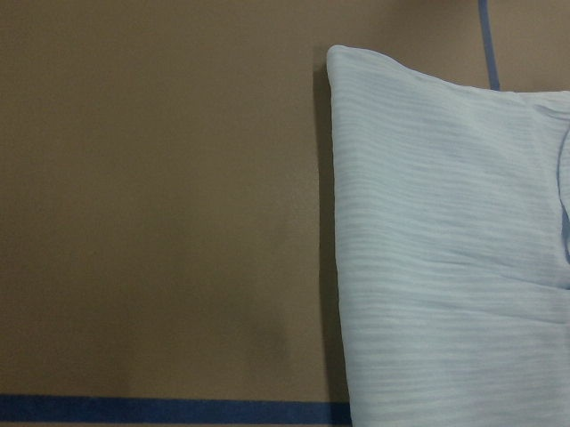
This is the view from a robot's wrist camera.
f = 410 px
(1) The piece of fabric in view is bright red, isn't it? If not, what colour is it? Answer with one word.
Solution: Blue
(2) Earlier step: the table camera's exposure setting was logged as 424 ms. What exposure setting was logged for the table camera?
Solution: 424 ms
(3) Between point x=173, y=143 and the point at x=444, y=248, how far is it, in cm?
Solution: Taking depth into account, the point at x=444, y=248 and point x=173, y=143 are 16.9 cm apart.
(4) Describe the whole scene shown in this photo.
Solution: A pale fabric item with fine stripes or ribbing lies on the right side of a brown surface. A dark blue line runs along the bottom of the view, and another bluish line shows near the top right. The left side of the surface is empty.
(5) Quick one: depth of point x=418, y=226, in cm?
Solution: The camera sees point x=418, y=226 at a depth of 24.7 cm.
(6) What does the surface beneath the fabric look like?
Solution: It is a plain brown surface with dark blue stripes or lines on it.
